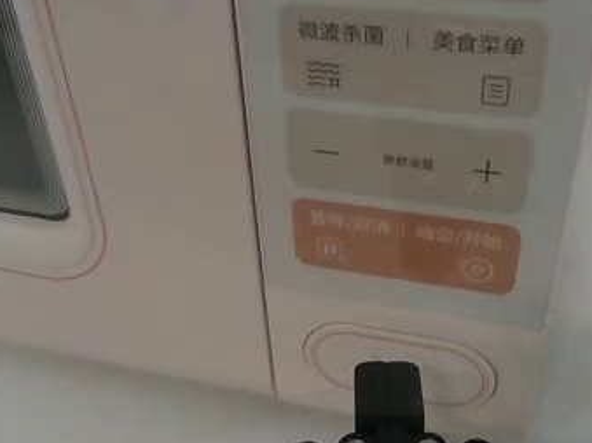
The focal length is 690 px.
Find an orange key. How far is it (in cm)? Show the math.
Position in the image: (404, 243)
Edges: (294, 231), (517, 261)
Span in pixels = sqrt((517 - 294)**2 + (261 - 231)**2) = 225 px
Actual span ~ 5.8 cm
Distance from the camera = focal length * actual span / span in pixels = 690 * 5.8 / 225 = 17.8 cm
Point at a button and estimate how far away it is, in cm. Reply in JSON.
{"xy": [451, 375], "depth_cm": 19.8}
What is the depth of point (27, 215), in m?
0.215
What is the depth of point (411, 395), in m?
0.156
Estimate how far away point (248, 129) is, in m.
0.170
